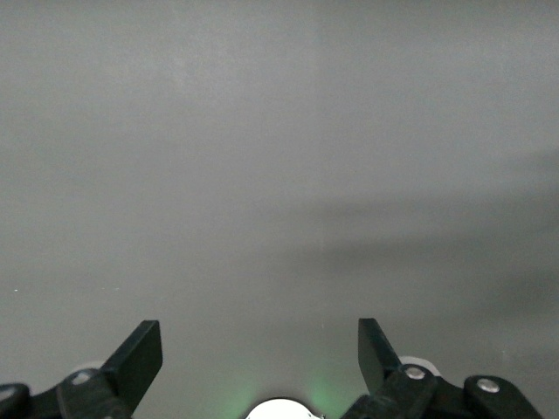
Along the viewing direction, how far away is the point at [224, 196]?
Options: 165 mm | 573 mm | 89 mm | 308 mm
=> 573 mm
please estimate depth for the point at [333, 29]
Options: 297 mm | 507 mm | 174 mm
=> 507 mm
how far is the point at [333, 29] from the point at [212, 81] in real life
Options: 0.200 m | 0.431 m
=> 0.200 m
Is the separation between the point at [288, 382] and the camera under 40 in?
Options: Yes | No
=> Yes
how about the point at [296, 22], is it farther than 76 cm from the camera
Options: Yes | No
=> No
